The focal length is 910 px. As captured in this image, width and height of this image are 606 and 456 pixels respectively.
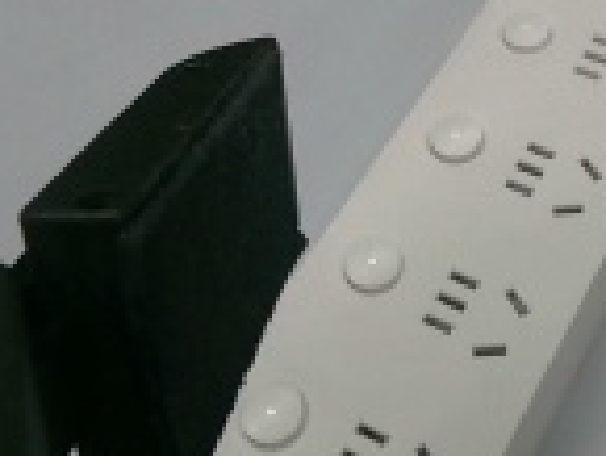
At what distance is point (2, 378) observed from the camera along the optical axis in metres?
0.070

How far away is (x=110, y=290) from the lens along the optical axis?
79 mm

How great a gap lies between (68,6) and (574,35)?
0.621 ft

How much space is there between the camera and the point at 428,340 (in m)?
0.217

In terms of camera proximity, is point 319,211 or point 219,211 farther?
point 319,211

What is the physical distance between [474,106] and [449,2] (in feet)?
0.253

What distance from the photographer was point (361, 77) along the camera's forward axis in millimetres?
302

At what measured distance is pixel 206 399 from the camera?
9.1 cm

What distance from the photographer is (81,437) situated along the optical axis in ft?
0.283

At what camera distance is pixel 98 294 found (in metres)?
0.080

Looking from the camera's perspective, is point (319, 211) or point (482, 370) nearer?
point (482, 370)

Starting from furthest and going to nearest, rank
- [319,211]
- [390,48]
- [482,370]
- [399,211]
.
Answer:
1. [390,48]
2. [319,211]
3. [399,211]
4. [482,370]

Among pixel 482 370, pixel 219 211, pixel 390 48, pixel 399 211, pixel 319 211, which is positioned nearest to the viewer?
pixel 219 211

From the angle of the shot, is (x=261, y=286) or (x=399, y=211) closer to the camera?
(x=261, y=286)

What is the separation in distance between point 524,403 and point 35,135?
0.628 ft

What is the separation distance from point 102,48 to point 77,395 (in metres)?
0.267

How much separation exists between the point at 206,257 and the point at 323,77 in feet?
0.732

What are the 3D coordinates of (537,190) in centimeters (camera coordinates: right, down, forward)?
(6.0, -0.9, 22.9)

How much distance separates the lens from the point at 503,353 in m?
0.211

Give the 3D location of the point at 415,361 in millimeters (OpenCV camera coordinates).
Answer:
(27, 31, 215)

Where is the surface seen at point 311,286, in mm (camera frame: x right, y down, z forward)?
(3, 14, 232)

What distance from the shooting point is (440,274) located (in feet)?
0.737
